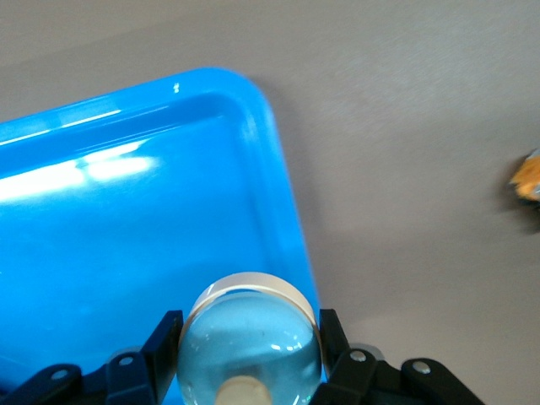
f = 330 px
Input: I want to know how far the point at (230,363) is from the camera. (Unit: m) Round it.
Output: 0.12 metres.
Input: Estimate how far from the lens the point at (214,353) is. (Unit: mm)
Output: 125 millimetres.
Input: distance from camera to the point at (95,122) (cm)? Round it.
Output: 19 centimetres.
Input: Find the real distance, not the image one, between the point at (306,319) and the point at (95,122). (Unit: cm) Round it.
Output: 16 centimetres.
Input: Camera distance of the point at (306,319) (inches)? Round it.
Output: 5 inches.
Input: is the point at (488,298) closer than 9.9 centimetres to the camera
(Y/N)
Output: N.
